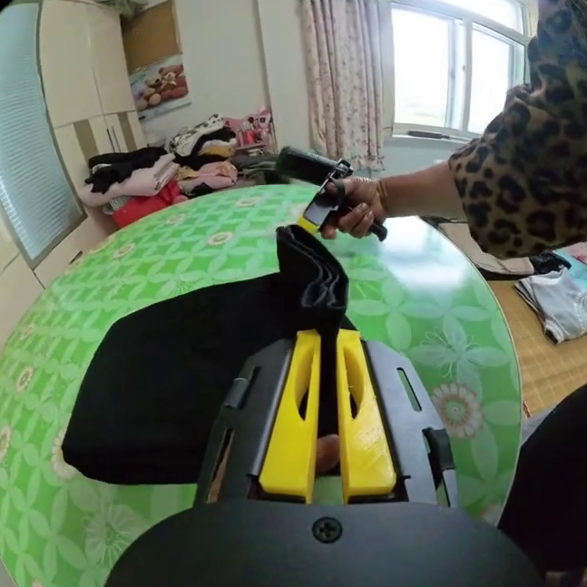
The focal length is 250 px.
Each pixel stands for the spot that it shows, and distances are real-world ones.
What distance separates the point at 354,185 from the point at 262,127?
2.069 m

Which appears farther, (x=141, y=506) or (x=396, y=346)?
(x=396, y=346)

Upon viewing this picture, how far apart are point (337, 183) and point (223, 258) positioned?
0.941 feet

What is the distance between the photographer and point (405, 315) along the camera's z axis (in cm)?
34.2

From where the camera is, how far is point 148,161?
3.853ft

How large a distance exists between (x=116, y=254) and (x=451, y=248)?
2.931 feet

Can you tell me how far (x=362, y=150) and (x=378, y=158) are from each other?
0.163 metres

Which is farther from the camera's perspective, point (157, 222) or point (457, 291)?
point (157, 222)

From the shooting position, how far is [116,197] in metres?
1.121

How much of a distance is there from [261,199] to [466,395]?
2.536 feet

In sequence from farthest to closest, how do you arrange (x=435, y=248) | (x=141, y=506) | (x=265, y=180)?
(x=265, y=180) → (x=435, y=248) → (x=141, y=506)

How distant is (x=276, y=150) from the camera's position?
2.034 metres

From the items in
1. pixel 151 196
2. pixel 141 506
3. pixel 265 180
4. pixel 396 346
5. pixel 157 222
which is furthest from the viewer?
pixel 265 180

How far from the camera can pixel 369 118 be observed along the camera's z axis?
176.7 cm

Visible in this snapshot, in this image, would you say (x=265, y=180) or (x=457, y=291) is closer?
(x=457, y=291)

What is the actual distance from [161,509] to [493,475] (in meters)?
0.340

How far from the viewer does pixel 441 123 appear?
7.079ft

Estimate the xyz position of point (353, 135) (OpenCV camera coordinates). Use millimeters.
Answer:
(443, -1273, 1819)

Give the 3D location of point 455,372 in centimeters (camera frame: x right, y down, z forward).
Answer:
(19.4, 8.9, 25.6)

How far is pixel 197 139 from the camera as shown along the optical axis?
1.621m

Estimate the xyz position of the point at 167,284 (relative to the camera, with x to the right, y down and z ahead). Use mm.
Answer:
(-256, -25, 491)

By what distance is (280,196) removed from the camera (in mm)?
806

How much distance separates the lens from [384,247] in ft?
1.625
